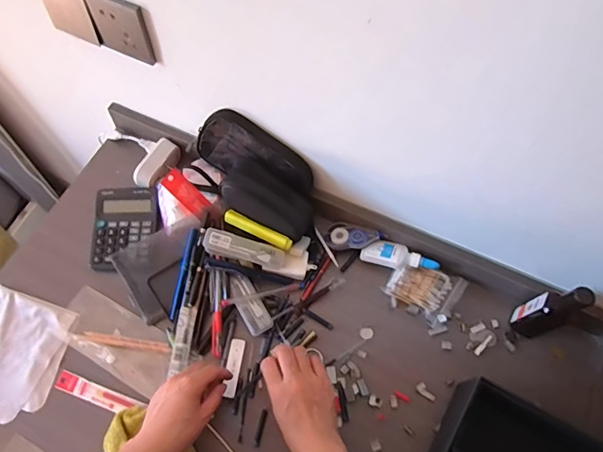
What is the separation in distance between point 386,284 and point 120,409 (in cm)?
41.6

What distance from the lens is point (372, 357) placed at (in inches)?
24.71

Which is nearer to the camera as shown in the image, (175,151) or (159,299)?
(159,299)

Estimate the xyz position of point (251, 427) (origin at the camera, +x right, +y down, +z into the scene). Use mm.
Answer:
(-69, 268, 576)

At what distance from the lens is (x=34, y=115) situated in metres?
0.992

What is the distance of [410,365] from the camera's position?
62.5cm

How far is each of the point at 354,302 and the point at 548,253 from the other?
0.851 ft

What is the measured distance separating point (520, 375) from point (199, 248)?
0.481 meters

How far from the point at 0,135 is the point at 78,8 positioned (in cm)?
62.6

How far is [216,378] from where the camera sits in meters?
0.547

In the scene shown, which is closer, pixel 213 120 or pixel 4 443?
pixel 213 120

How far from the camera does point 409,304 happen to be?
0.657m

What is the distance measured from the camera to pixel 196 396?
1.622ft

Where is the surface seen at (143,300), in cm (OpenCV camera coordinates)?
(-23.9, 11.3, 63.4)

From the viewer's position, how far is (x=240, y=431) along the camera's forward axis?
1.882ft

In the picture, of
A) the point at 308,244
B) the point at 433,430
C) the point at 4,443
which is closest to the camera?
the point at 433,430

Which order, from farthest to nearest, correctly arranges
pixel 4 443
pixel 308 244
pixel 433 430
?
pixel 4 443 → pixel 308 244 → pixel 433 430

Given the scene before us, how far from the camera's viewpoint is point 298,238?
25.27 inches

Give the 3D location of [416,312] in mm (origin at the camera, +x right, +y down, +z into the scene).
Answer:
(164, 126, 655)

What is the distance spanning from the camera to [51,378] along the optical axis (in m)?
0.585

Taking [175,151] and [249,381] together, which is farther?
[175,151]

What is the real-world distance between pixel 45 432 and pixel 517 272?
67.55 inches

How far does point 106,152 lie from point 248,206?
314mm
